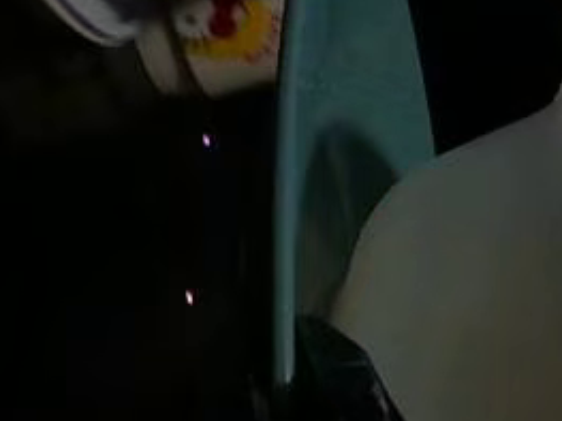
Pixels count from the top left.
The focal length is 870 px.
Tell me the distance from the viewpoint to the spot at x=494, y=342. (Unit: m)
0.135 m.
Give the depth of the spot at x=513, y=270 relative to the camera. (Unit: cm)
14.2 cm.
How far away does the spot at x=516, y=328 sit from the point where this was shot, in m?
0.134 m.
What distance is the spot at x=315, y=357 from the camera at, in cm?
8.8 cm.
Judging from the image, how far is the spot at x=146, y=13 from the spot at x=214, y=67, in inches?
2.1 in.
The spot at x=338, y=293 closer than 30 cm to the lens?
Yes.
